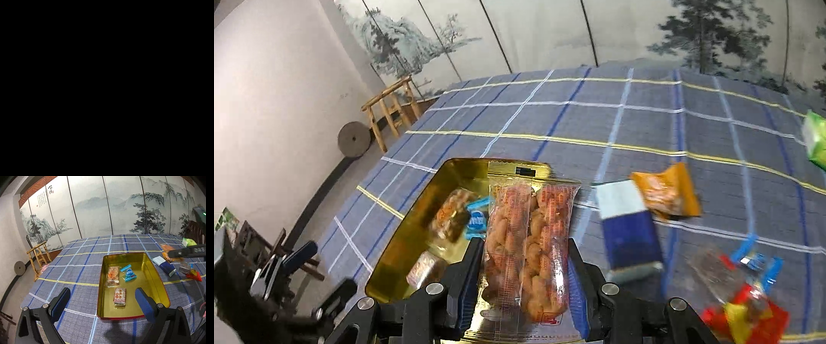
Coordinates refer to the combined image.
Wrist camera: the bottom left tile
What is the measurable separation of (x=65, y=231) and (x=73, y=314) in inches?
53.65

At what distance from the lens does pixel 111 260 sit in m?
0.338

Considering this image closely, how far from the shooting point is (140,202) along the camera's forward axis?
0.803 m

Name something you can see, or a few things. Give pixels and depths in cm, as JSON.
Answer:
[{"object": "small brown packet", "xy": [119, 296], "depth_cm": 19.8}, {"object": "orange-printed packet", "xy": [113, 276], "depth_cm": 27.1}, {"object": "wooden stand", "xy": [39, 254], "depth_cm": 102.7}, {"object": "blue candy", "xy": [128, 274], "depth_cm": 26.3}]

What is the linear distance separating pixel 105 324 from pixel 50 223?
165.6 centimetres

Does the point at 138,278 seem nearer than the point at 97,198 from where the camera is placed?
Yes

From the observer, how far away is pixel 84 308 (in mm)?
208

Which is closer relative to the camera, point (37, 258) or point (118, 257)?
point (118, 257)

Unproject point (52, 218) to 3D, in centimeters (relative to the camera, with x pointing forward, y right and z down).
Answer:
(112.9, -90.0, -76.0)

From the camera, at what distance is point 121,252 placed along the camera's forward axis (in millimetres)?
422

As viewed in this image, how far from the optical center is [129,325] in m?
0.147

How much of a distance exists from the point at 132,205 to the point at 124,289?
3.554ft

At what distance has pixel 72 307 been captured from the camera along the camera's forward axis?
21.1cm

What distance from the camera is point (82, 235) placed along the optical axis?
4.093ft

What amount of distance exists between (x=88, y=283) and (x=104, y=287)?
0.065m

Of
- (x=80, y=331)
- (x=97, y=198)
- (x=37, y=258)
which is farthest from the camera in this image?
(x=37, y=258)

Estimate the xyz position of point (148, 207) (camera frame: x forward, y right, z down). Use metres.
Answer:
(0.823, 0.614, -0.721)

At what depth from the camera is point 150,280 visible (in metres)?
0.244
